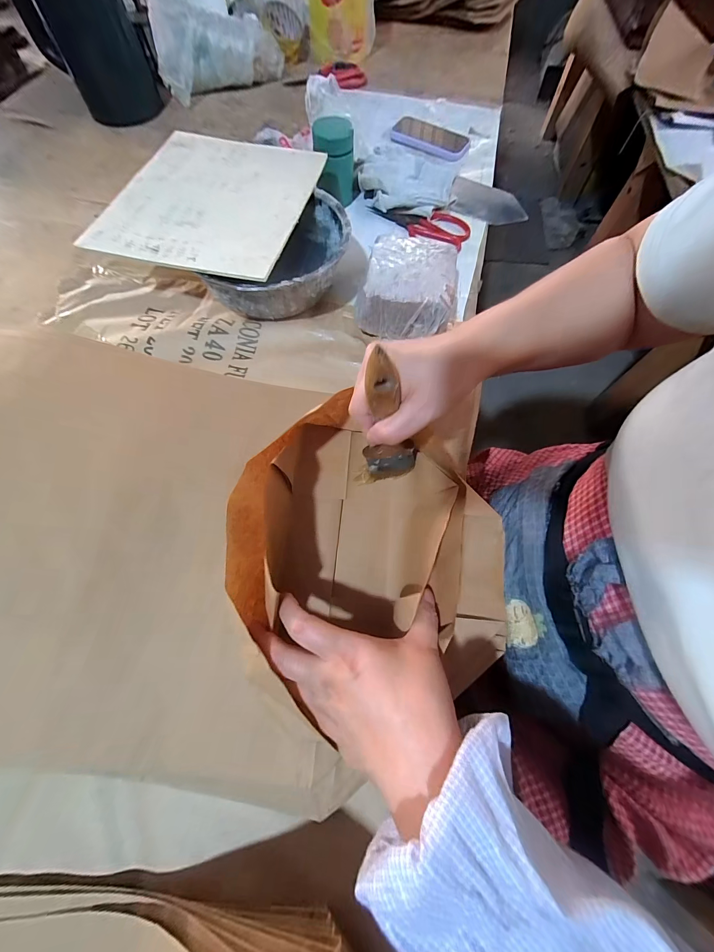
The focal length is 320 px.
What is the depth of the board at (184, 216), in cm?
41.3
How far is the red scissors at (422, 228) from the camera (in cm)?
52.5
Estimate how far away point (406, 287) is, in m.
0.396
